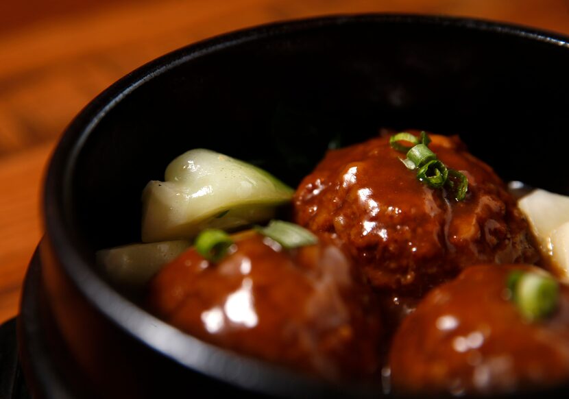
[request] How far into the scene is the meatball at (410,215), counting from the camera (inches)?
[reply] 8.9 inches.
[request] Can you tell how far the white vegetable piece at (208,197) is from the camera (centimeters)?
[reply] 24.0 centimeters.
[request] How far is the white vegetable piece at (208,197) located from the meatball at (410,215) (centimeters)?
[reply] 4.7 centimeters.
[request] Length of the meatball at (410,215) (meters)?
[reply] 0.052 meters.
